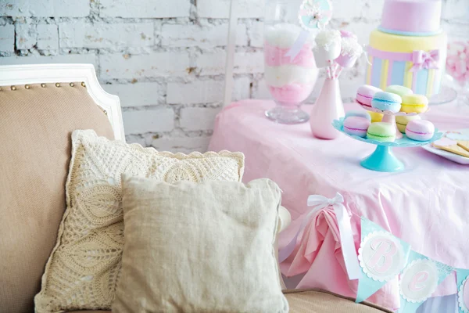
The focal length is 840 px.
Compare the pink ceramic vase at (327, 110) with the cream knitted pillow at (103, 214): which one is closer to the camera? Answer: the cream knitted pillow
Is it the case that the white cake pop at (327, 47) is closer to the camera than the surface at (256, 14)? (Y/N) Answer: Y
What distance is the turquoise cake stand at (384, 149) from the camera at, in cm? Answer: 187.3 cm
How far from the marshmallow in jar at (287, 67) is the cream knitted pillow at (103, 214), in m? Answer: 0.644 m
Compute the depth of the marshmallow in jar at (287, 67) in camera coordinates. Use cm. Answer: 210.6 cm
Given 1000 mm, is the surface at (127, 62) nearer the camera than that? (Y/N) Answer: N
